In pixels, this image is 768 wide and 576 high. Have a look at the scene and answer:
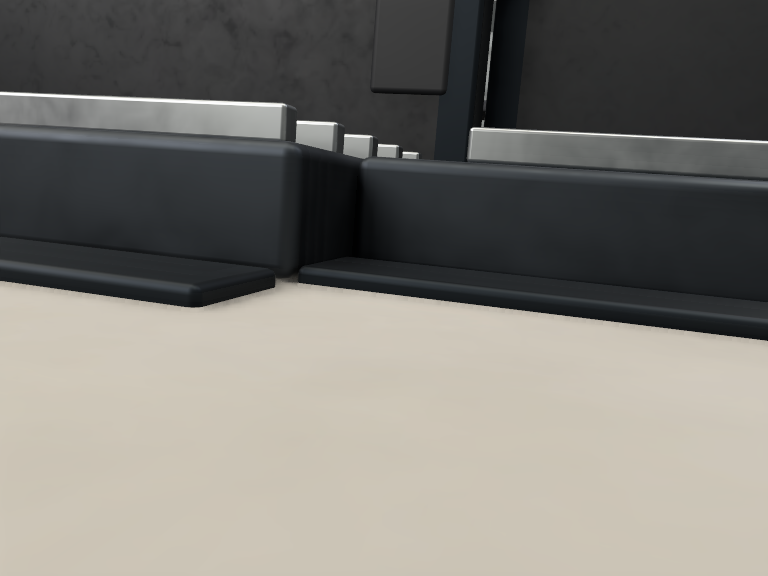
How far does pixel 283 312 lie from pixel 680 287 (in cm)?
25.5

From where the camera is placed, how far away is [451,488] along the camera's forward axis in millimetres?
121

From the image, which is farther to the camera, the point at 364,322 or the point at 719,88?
the point at 719,88

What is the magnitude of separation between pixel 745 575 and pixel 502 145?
0.447 metres

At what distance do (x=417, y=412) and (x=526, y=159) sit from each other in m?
0.389

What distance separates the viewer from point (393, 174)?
0.432 metres

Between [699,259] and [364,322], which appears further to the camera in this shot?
[699,259]

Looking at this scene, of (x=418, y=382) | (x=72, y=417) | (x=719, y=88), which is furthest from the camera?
(x=719, y=88)

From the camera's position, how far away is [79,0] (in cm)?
106.4

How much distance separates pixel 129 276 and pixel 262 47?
2.615ft

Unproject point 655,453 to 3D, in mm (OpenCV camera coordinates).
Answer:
(63, 38, 147)

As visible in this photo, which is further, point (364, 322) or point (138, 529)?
point (364, 322)

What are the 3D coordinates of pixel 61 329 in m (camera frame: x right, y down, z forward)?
(-0.111, 0.014, 0.217)

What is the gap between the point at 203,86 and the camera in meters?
1.019

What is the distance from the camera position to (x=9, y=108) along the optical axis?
1.743 feet

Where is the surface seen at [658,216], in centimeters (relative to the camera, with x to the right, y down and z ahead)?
(16.9, -4.4, 38.8)

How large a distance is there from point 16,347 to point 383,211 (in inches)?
11.00

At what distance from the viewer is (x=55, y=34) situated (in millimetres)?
1085

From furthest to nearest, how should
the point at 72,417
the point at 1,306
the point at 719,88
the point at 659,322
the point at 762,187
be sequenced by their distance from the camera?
the point at 719,88
the point at 762,187
the point at 659,322
the point at 1,306
the point at 72,417

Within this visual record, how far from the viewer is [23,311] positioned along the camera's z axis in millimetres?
239

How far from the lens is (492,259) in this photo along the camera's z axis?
420 millimetres

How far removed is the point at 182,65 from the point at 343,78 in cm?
28.0

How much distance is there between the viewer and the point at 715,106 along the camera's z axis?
0.910m
